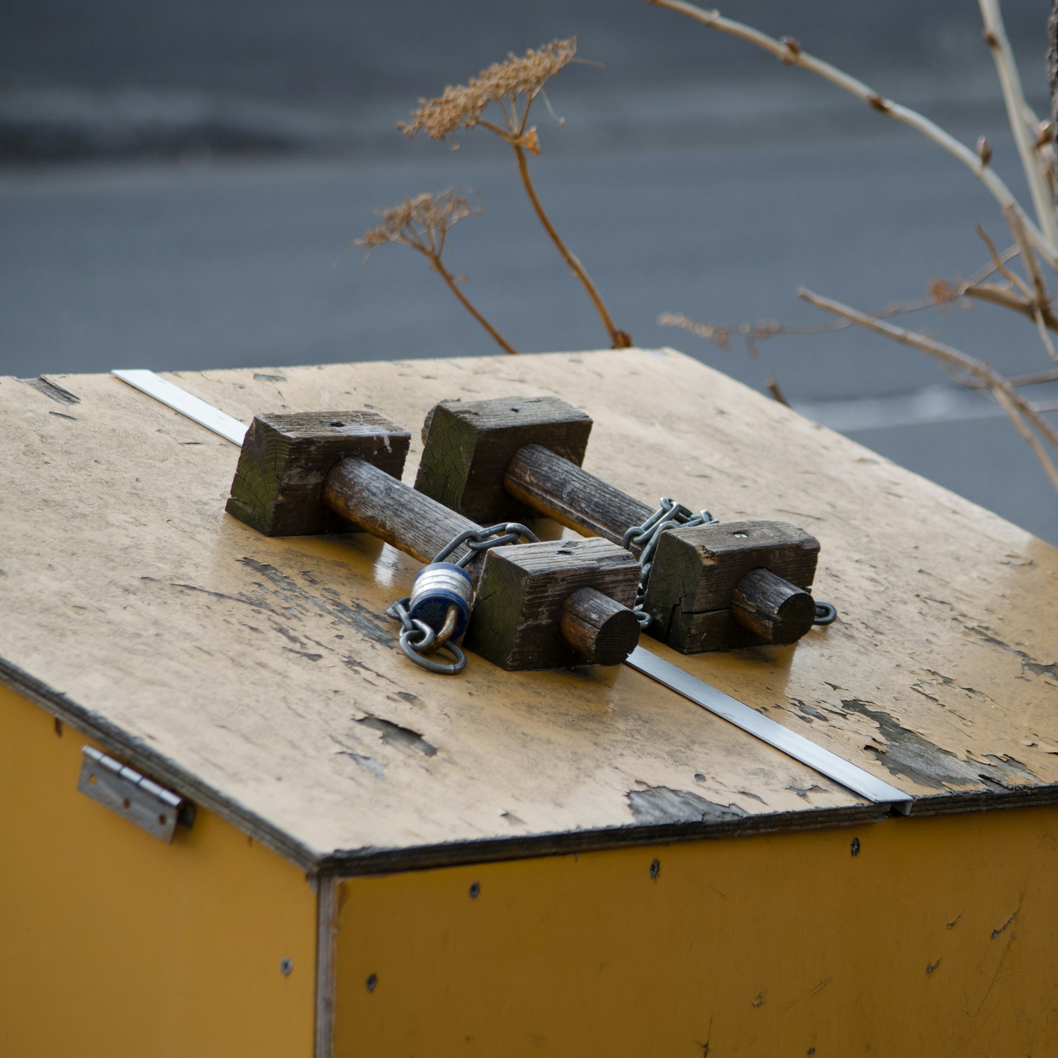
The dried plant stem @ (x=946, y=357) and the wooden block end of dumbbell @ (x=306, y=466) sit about 3 feet from each other.
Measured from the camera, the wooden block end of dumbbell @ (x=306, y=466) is 5 feet away.
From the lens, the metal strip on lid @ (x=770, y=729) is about 5 feet away.
